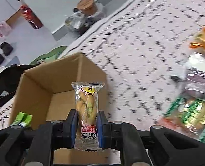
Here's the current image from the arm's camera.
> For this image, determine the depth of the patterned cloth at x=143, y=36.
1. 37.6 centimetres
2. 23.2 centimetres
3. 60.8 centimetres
1
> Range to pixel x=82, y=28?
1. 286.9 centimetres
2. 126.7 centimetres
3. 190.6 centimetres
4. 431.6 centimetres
2
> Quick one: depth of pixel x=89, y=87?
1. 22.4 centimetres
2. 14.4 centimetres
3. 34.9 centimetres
2
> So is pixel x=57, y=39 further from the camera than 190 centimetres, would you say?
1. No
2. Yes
1
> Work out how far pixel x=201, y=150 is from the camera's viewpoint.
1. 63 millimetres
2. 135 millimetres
1
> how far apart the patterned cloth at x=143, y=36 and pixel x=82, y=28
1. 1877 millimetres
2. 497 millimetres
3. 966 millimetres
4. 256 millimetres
3
